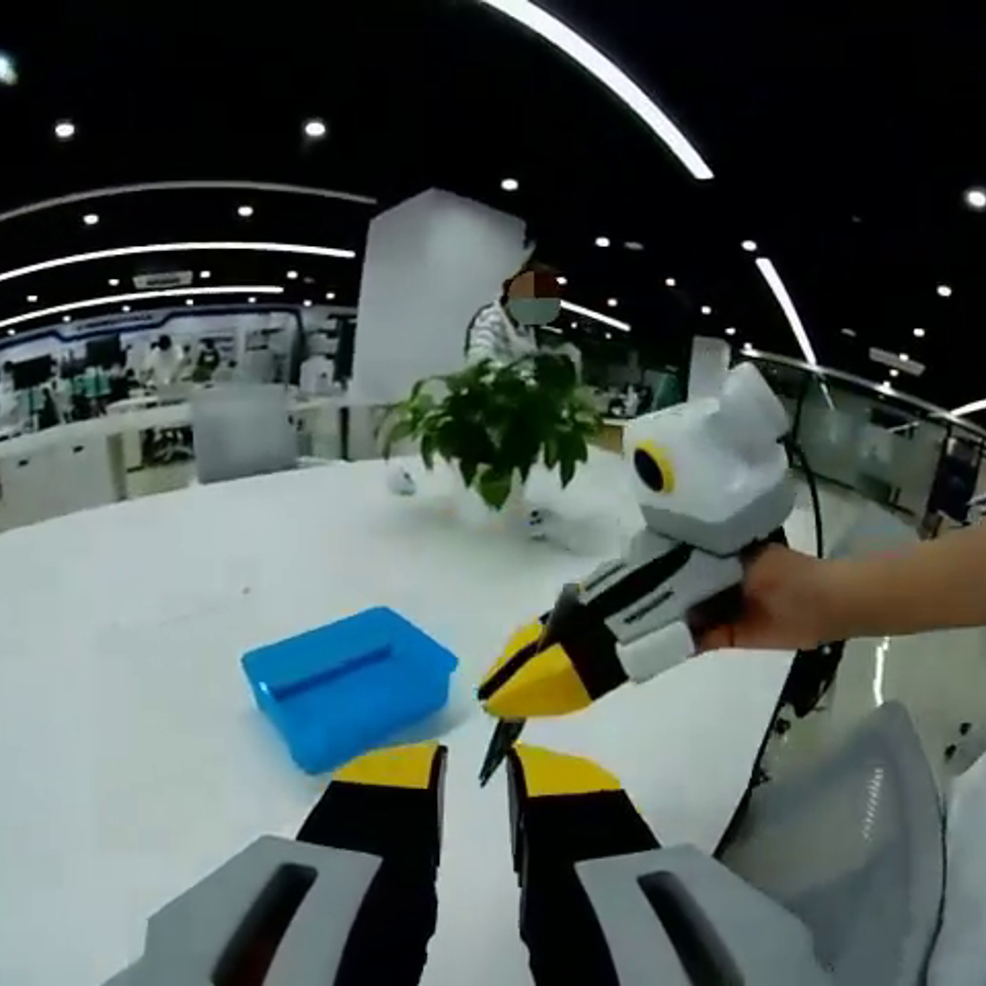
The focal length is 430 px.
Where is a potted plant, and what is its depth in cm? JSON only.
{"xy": [494, 420], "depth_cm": 66.4}
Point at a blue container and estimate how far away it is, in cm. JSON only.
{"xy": [358, 678], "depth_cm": 40.4}
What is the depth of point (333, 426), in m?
3.68
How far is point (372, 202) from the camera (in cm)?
281.4
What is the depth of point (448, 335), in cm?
287.6
